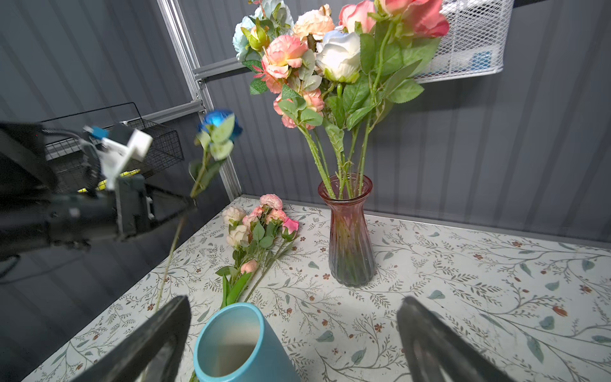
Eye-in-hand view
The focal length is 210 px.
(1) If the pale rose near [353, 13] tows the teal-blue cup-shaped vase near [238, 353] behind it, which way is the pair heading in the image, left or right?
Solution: right
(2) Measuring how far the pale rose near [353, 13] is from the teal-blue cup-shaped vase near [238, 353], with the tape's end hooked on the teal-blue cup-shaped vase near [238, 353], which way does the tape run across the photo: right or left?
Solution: right
